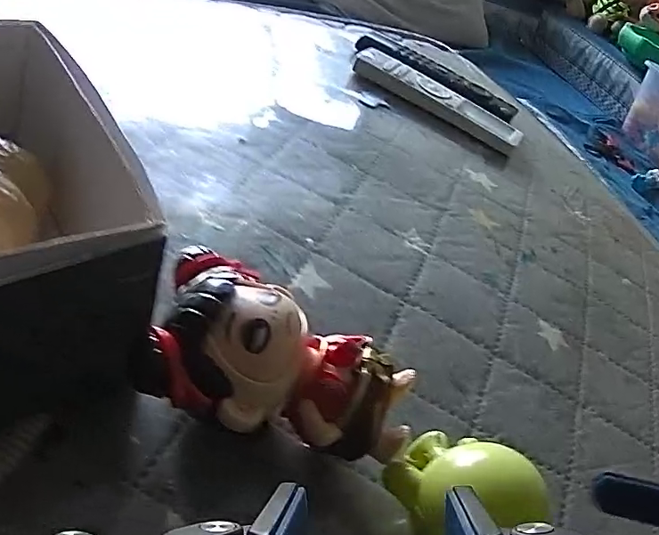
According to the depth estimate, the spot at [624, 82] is 190.1 centimetres from the camera.
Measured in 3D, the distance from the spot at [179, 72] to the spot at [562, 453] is 35.8 centimetres.
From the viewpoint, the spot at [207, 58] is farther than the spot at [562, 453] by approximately 20.2 centimetres.
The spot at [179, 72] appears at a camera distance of 45.7 centimetres.
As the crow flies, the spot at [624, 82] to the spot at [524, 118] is 152.7 centimetres.
